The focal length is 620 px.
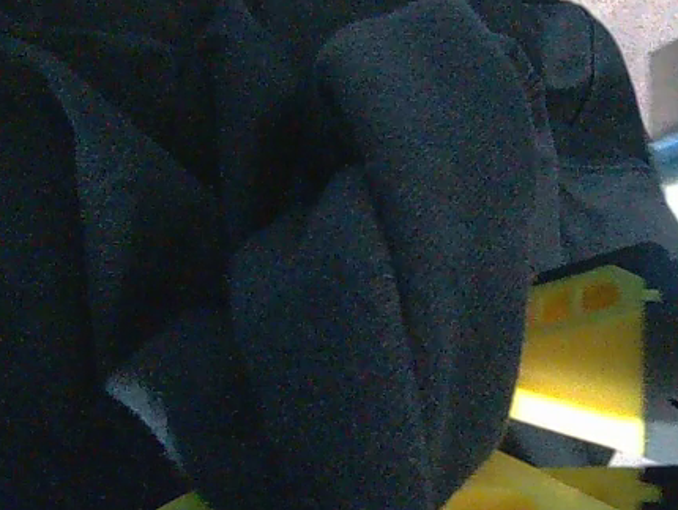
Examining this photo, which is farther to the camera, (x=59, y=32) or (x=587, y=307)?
(x=59, y=32)

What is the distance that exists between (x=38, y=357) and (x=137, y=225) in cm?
4.2

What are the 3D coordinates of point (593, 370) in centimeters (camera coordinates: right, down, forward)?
(6.4, 2.9, 15.1)

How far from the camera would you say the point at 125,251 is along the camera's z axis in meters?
0.169

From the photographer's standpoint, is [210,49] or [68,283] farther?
[210,49]

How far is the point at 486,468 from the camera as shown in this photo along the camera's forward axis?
7.5cm

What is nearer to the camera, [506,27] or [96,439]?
[96,439]

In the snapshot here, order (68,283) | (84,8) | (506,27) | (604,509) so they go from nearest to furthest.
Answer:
1. (604,509)
2. (68,283)
3. (84,8)
4. (506,27)

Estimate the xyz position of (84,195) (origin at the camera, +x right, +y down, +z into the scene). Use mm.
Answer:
(-68, -16, 169)

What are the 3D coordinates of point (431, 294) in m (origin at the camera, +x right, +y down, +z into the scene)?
(0.012, 0.005, 0.080)

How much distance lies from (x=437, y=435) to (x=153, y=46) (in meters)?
0.169

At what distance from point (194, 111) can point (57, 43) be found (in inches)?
1.72

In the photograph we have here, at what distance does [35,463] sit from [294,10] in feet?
0.561

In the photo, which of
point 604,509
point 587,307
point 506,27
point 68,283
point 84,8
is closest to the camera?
point 604,509

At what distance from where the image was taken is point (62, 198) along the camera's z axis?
174 millimetres

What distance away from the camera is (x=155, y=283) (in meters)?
0.175

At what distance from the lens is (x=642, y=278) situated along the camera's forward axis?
0.143m

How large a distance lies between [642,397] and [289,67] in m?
0.148

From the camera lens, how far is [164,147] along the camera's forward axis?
0.196 m

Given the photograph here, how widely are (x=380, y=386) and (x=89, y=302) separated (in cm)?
12.0

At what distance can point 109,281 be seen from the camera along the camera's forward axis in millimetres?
167

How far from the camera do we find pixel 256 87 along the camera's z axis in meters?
0.196

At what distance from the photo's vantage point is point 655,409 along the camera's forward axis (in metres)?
0.150
